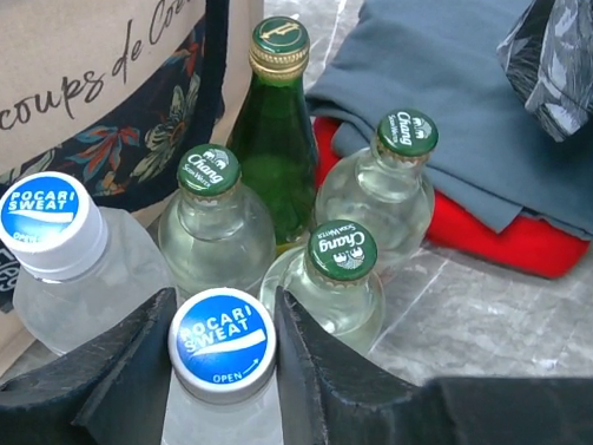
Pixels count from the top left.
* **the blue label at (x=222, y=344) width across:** 0.024 m.
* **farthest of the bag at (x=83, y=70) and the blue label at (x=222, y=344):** The bag.
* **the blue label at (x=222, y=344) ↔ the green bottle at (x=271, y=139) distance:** 0.156 m.
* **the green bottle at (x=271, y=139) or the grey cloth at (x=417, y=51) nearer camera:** The green bottle.
